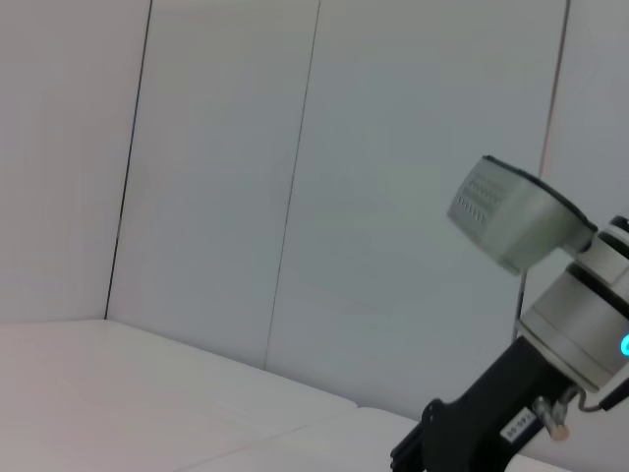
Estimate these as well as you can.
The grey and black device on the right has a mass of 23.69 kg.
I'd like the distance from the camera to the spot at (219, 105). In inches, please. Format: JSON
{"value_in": 42.5}
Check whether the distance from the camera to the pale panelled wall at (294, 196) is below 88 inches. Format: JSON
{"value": true}
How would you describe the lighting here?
The lighting is soft and fairly even, with no harsh shadows.
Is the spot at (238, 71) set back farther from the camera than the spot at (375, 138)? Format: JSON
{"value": true}
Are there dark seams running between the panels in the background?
Yes, thin dark seams run between the panels.
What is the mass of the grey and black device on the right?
23.69 kg
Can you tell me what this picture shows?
A grey and black piece of robotic equipment reaches in from the right in front of plain pale panels and a white surface.
